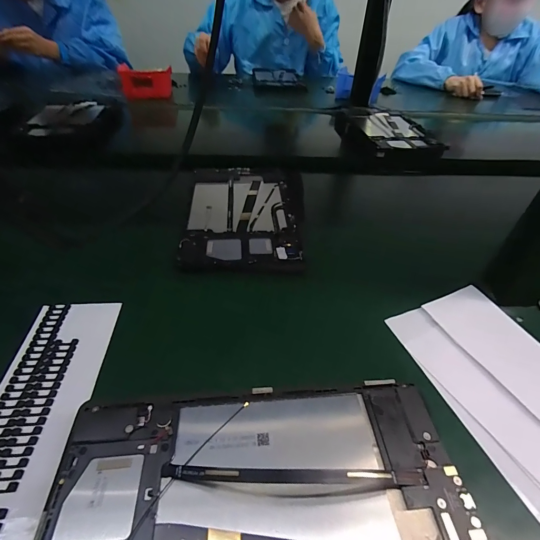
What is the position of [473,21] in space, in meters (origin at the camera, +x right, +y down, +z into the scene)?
(0.698, -0.851, 1.088)

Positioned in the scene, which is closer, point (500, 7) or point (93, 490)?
point (93, 490)

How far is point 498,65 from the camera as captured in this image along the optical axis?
1.11 meters

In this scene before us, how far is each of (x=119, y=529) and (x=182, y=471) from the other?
0.04 meters

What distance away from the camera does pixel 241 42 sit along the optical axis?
109.6 cm

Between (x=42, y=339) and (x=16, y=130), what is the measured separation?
727 millimetres

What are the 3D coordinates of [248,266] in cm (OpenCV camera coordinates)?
(-2.5, -0.5, 36.7)

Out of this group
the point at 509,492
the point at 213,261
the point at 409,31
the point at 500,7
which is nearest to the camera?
the point at 509,492

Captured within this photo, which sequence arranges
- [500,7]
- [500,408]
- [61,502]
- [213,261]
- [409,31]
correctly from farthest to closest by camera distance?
1. [409,31]
2. [500,7]
3. [213,261]
4. [500,408]
5. [61,502]

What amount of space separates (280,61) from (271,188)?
878mm

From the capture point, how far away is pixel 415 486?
191 mm

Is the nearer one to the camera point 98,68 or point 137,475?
point 137,475

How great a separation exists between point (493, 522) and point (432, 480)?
6.1 cm

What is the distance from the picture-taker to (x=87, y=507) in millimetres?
181

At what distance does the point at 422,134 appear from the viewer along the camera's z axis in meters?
0.68

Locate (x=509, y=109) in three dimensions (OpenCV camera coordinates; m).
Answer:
(0.855, -0.573, 1.133)

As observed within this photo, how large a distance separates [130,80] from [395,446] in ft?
3.08

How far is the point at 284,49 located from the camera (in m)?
1.10

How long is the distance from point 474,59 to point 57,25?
1.40 metres

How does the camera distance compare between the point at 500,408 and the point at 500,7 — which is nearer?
the point at 500,408

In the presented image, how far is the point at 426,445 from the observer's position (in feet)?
0.68

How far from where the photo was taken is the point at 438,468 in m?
0.20

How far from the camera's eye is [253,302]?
0.37 meters
